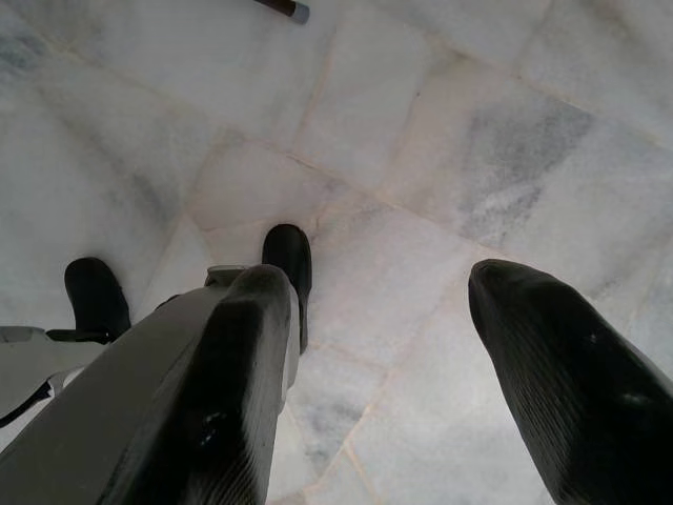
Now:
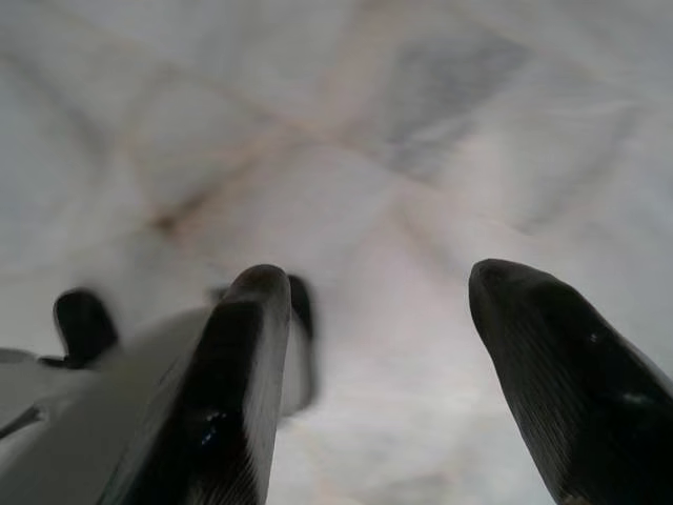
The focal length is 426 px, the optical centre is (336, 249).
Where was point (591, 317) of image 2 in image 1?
on the gripper
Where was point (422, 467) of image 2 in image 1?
out of view
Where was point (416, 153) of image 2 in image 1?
[487, 220]
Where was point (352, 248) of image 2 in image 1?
[424, 315]
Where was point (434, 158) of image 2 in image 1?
[504, 225]
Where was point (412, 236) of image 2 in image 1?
hidden
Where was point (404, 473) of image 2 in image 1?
out of view
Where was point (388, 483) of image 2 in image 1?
out of view
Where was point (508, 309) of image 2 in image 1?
on the gripper
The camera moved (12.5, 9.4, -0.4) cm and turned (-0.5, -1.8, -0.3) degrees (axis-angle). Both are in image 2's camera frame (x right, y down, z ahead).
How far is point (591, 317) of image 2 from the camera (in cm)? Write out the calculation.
Same point in image 1: it moves with the camera, so can't triangulate
Estimated depth ≈ 6.7 cm
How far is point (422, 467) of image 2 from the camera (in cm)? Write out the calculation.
Same point in image 1: out of view, so can't triangulate
Estimated depth ≈ 61.5 cm
